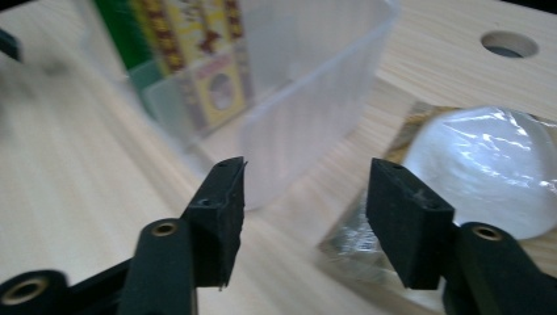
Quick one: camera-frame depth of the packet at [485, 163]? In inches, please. About 6.5 inches.
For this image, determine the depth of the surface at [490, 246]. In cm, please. The surface at [490, 246] sits about 6.1 centimetres away.
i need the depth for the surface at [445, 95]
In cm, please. Somewhere near 24.4 centimetres.
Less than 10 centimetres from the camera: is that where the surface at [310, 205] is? no
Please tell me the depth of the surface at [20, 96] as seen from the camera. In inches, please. Looks like 11.5 inches.
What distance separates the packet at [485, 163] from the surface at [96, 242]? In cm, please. About 24.6 centimetres.
